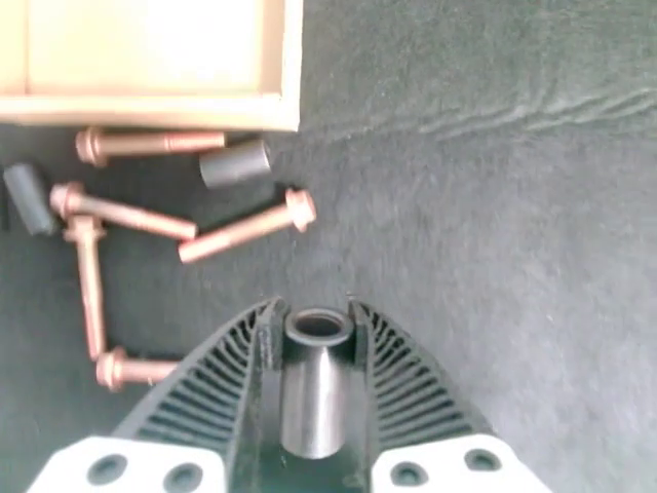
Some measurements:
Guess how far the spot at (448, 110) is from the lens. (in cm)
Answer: Approximately 23.8 centimeters
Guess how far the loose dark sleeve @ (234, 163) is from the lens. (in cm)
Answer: Approximately 24.0 centimeters
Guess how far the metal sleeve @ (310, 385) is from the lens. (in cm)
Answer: Approximately 12.0 centimeters
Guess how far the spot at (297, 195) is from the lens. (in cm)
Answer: Approximately 24.1 centimeters
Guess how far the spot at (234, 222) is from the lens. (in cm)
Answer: Approximately 25.5 centimeters
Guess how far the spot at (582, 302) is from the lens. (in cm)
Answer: Approximately 23.6 centimeters
